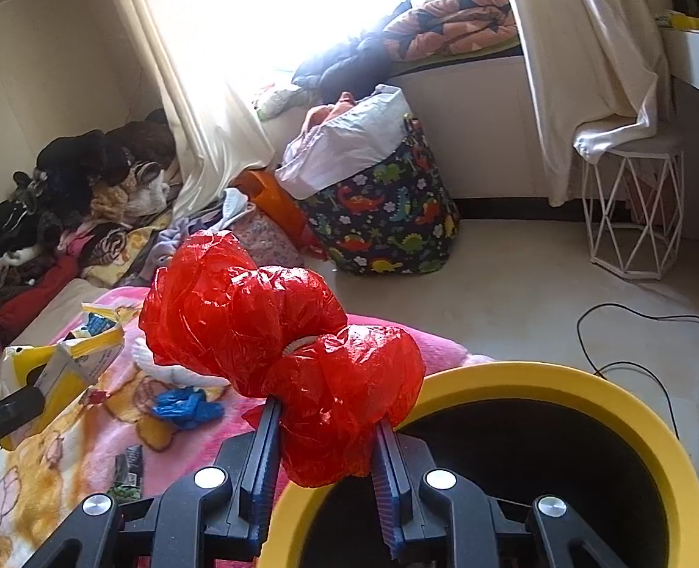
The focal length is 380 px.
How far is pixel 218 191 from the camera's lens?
63.59 inches

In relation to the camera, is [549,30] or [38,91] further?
[38,91]

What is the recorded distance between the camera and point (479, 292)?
1145 mm

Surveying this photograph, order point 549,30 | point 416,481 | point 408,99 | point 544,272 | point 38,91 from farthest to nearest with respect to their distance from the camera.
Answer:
point 38,91 → point 408,99 → point 544,272 → point 549,30 → point 416,481

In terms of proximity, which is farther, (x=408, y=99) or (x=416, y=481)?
(x=408, y=99)

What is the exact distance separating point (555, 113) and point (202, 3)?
1.749 metres

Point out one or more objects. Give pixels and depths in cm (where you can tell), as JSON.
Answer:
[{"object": "yellow bin", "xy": [688, 488]}, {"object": "black cable", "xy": [641, 365]}, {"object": "dinosaur-print basket", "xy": [383, 220], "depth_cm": 118.5}, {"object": "crumpled red plastic bag", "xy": [285, 330], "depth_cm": 12.6}, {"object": "white wire stool", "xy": [633, 207]}]

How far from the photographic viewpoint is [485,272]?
3.971 feet

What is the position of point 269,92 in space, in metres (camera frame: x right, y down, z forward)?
(-0.376, -0.952, 1.650)

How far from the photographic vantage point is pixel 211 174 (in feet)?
5.441

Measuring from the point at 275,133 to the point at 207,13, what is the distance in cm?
81.7

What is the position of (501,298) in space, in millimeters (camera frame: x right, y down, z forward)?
(466, 39, 1083)

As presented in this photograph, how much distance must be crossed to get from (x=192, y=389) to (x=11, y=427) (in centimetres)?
24.8

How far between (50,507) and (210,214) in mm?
1358

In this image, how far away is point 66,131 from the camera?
6.090ft

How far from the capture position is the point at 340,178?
1121mm

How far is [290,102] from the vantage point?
1589 mm

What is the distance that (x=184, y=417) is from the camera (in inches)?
13.21
